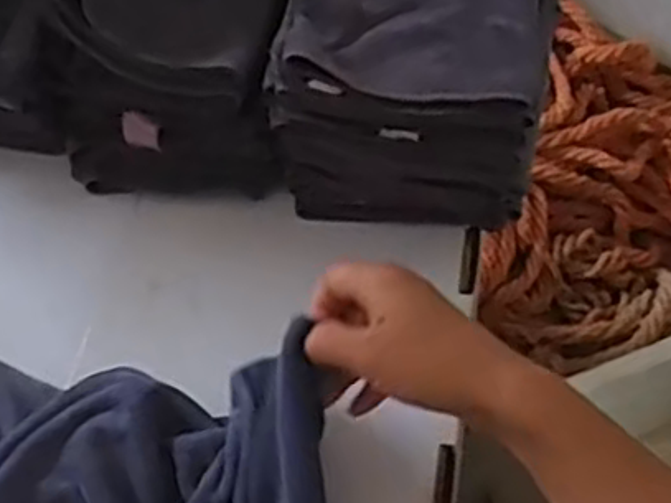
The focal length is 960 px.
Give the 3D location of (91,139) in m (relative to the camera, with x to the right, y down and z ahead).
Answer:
(-0.177, -0.082, 0.688)

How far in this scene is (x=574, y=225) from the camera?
43.06 inches

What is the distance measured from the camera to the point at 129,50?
61.2 cm

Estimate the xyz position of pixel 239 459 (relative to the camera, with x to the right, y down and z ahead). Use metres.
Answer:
(-0.054, 0.114, 0.541)

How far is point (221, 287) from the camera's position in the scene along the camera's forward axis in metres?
0.649

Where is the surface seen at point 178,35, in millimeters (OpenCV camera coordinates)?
(-103, -142, 618)

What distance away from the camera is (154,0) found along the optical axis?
24.62 inches

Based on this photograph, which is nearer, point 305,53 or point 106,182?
point 305,53

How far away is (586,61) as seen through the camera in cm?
111.7

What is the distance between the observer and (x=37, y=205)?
2.401ft

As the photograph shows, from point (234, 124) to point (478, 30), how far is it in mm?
180

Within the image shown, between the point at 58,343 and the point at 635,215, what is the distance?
706mm

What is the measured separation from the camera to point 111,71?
632 mm

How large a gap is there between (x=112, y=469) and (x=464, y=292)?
0.845 feet

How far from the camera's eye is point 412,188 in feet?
2.188

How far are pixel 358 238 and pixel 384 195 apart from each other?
0.037 metres

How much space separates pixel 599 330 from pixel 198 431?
58.7cm

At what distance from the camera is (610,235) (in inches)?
42.68

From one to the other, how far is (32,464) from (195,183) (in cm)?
23.5
